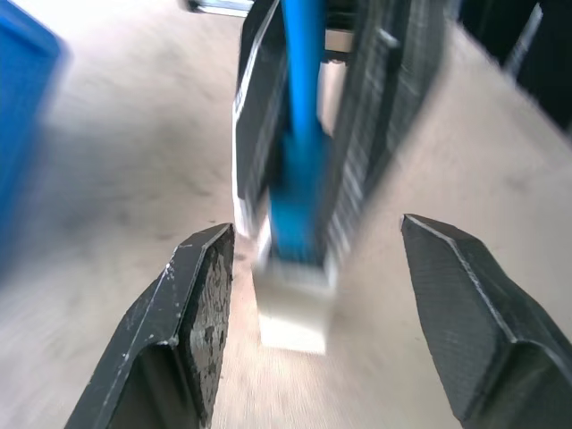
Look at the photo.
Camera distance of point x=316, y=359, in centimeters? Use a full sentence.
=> The depth of point x=316, y=359 is 11.9 centimeters.
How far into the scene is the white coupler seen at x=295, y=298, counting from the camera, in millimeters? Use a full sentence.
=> The z-distance from the camera to the white coupler seen at x=295, y=298 is 99 millimeters.
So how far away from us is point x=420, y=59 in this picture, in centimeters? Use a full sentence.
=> The estimated depth of point x=420, y=59 from the camera is 7.1 centimeters.
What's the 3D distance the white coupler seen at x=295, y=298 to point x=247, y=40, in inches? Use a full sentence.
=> distance from the white coupler seen at x=295, y=298 to point x=247, y=40 is roughly 2.8 inches
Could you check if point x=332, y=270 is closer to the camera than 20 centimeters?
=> Yes
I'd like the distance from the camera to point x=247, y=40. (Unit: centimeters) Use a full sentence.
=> Relative to the camera, point x=247, y=40 sits at a depth of 9.2 centimeters.
